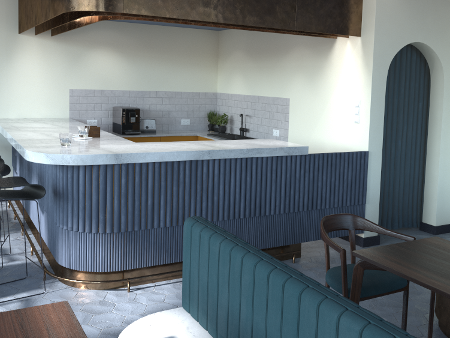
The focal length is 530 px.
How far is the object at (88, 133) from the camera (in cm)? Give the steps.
Edge pixels: (73, 135), (100, 135)
True size ≈ 25.9 cm
Size in the image = 100 − 73 = 27 px
Depth = focal length × true size / size in the image = 530 × 25.9 / 27 = 508.4 cm
